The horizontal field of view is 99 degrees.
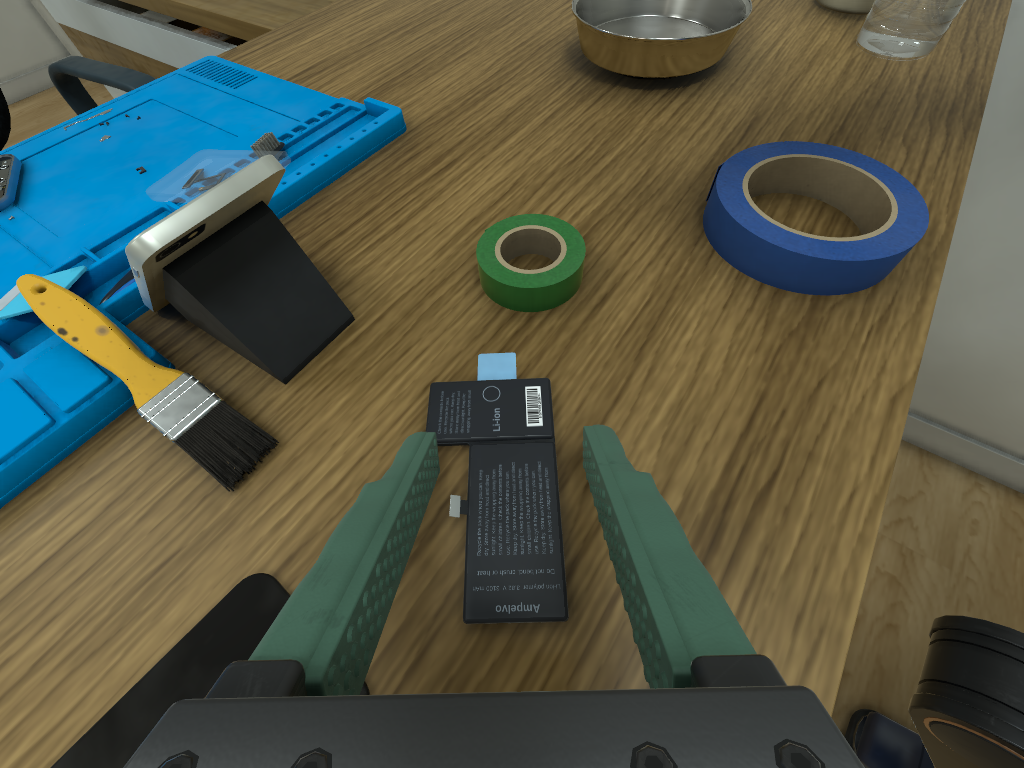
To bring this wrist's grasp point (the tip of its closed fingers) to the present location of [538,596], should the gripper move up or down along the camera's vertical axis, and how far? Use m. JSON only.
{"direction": "down", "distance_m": 0.056}

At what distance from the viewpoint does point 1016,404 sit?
80.0 centimetres

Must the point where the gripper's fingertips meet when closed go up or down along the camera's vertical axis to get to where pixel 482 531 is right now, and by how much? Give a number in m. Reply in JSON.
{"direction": "down", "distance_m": 0.036}

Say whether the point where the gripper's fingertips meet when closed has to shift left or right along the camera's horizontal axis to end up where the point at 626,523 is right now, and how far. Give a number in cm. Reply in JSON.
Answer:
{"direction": "right", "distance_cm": 2.8}

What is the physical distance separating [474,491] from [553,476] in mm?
35

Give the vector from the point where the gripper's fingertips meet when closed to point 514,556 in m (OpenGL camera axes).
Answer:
(0.002, -0.044, -0.006)

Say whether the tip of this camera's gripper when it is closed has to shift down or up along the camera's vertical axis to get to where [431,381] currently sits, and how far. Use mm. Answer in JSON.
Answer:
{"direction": "up", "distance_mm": 26}

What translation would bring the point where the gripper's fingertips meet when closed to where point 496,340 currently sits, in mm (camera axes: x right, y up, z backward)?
(-8, 48, -71)

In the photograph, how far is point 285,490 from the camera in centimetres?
19.7

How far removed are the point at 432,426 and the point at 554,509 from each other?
6.8cm

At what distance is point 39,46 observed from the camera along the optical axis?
2098 mm

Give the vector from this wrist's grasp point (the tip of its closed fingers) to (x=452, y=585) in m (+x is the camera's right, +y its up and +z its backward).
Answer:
(-0.023, -0.055, -0.006)

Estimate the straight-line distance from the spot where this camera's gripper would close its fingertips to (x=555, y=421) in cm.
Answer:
4.8

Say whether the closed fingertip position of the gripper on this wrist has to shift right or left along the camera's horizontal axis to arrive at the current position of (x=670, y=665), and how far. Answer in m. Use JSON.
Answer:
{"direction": "right", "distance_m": 0.026}

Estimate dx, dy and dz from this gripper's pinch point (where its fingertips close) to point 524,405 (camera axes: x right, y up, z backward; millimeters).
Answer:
(7, 14, -43)

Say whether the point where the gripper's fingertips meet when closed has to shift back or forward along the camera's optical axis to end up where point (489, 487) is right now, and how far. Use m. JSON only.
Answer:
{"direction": "forward", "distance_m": 0.022}

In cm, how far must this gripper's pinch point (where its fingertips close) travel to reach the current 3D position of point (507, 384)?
5.6

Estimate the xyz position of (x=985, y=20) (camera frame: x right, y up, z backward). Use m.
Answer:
(0.457, 0.350, -0.420)

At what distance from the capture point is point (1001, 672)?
39.6 centimetres

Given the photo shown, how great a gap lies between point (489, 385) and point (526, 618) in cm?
10.4
